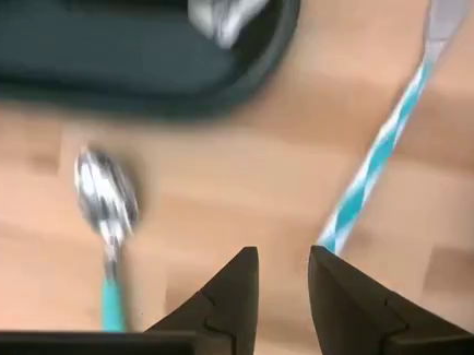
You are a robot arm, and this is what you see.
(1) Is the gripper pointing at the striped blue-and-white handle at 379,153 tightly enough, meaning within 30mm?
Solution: No.
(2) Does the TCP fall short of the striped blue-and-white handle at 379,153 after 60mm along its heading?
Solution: Yes.
